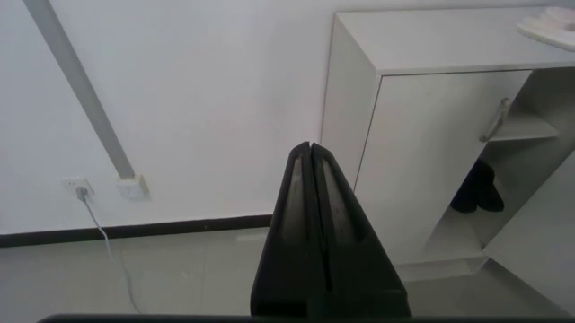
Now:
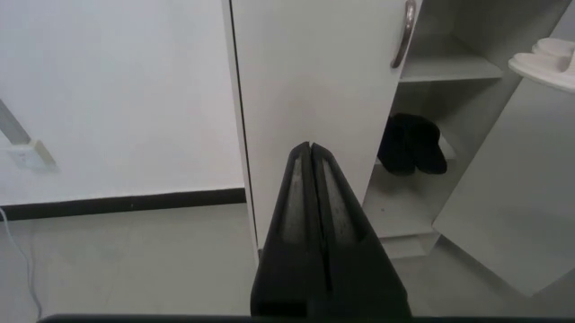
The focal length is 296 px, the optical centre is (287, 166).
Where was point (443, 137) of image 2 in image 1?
[497, 178]
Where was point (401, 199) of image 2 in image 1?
[450, 225]
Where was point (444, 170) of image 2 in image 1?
[501, 209]
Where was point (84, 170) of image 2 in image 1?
[172, 198]
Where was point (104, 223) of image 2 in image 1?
[183, 243]
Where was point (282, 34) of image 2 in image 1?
[410, 126]
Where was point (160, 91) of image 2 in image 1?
[253, 135]
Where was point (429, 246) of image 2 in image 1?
[476, 267]
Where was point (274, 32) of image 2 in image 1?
[405, 125]
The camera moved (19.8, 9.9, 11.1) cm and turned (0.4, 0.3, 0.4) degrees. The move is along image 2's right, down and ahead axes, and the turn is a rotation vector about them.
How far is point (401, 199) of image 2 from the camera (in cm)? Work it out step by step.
Same point in image 1: (450, 225)
Lens distortion: small
With the camera's turn undone = (450, 225) rotated by (-0.4, -0.3, -0.4) degrees = (449, 226)
Shift in x = 449 − 401 = 48 px
Pixels from centre = 449 − 287 = 162 px
Depth = (focal length × move right − pixels from centre × move ahead) ÷ shift = (296 × 19.8 − 162 × 11.1) ÷ 48 = (5860.8 − 1798.2) ÷ 48 = 4062.6 ÷ 48 = 84.6 cm
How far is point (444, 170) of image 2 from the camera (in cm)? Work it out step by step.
Same point in image 1: (501, 209)
Lens distortion: small
With the camera's turn undone = (501, 209) rotated by (-0.4, -0.3, -0.4) degrees = (499, 209)
Shift in x = 499 − 444 = 55 px
Pixels from centre = 499 − 287 = 212 px
Depth = (focal length × move right − pixels from centre × move ahead) ÷ shift = (296 × 19.8 − 212 × 11.1) ÷ 55 = (5860.8 − 2353.2) ÷ 55 = 3507.6 ÷ 55 = 63.8 cm
